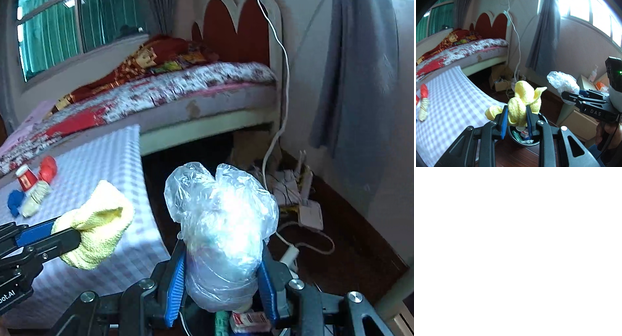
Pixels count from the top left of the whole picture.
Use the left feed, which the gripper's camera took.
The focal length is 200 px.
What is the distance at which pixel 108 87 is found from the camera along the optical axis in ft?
4.419

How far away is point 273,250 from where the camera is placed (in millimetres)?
671

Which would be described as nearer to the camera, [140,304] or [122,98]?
[140,304]

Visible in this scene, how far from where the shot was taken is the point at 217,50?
1.368 m

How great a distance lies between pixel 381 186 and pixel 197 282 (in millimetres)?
757

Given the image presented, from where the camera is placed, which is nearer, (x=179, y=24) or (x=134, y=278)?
(x=134, y=278)

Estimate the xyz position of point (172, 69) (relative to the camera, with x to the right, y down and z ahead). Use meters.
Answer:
(-0.261, -0.730, 1.352)

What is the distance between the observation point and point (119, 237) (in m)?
0.144

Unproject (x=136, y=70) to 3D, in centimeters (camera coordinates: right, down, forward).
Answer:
(-56.0, -77.8, 140.6)

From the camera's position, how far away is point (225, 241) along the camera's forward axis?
8.8 centimetres

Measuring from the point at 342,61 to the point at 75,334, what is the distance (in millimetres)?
676

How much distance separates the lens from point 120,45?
5.619ft

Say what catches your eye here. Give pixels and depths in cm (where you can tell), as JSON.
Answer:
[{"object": "crumpled clear plastic bag", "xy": [223, 229]}, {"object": "checked table", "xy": [112, 171], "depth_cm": 43.1}, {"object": "blue wad", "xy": [15, 200]}, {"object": "red wad", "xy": [47, 167], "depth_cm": 45.7}, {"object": "bed", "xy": [185, 99], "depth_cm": 79.1}, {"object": "red paper cup", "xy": [26, 179]}]

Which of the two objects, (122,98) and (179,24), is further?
(179,24)

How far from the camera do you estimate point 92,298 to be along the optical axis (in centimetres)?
5.8

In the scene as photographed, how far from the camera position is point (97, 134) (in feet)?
2.348

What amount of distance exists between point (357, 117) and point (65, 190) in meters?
0.771

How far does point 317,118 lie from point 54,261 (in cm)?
76.9
